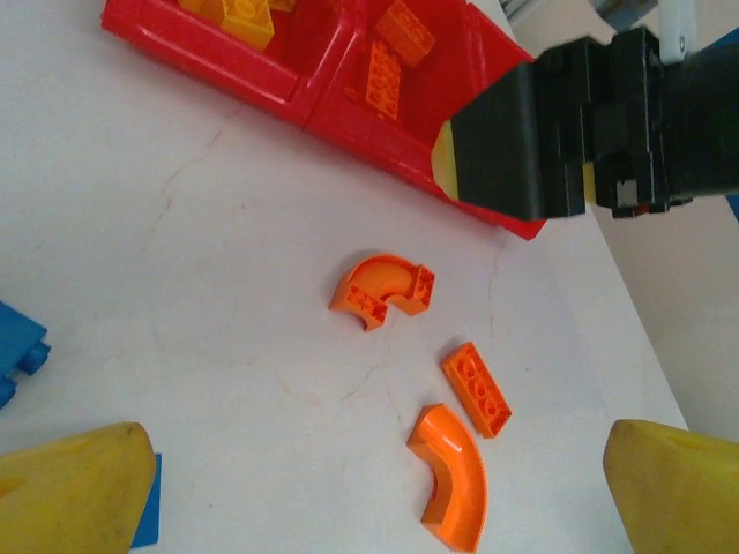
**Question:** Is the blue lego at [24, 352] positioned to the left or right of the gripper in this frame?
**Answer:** left

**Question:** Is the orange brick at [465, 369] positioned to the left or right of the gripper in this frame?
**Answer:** right

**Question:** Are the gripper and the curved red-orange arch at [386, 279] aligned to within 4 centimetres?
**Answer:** Nope.

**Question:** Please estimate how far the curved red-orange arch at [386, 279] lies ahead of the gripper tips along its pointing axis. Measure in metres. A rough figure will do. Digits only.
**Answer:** 0.21

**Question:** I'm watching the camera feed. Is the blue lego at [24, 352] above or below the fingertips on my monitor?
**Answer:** Above.

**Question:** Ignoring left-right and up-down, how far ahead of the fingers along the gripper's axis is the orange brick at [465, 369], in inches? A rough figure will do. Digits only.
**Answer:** 8

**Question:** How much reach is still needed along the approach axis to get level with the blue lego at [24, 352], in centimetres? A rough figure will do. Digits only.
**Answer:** 6

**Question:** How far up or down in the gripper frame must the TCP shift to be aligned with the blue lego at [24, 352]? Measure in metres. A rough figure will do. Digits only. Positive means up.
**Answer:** -0.02

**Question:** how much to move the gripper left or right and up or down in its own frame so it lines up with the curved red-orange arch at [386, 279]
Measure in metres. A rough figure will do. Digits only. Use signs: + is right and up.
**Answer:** 0.01, -0.07

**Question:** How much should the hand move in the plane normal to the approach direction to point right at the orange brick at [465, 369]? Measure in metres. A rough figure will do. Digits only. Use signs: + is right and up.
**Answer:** 0.07, -0.13

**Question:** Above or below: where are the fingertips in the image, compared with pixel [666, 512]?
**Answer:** Above.

